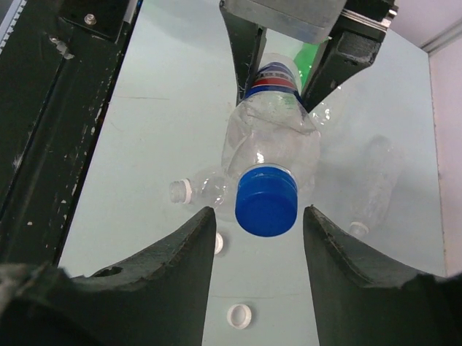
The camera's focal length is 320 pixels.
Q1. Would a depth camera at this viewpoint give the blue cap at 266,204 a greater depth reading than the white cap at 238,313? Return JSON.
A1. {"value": "no"}

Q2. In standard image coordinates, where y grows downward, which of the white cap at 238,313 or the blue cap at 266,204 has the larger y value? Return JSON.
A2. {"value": "the white cap"}

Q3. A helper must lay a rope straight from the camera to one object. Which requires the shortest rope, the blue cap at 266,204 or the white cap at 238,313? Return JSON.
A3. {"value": "the blue cap"}

